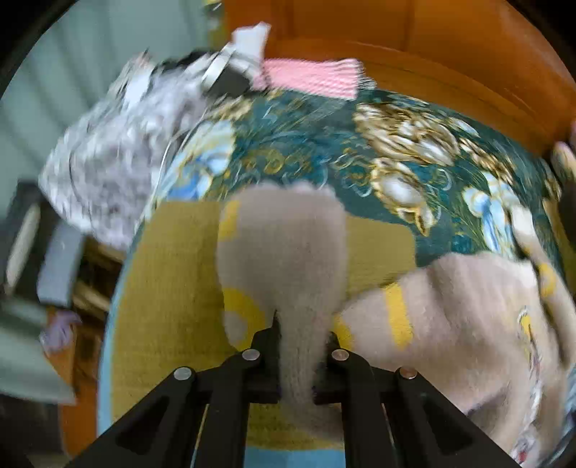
Query: Is the separation between the spot at [215, 159] and the camera under 6.8 inches?
Result: No
Query: I want to know how far the spot at [426, 199] is from the camera. Measure in inches. Just the number.
Result: 10.2
Query: Compared to the spot at [440, 364], how much farther from the lens is the spot at [248, 95], in inches? Just the number.
Result: 9.9
Query: closest to cam between the spot at [194, 113] and the spot at [418, 169]?
Result: spot at [418, 169]
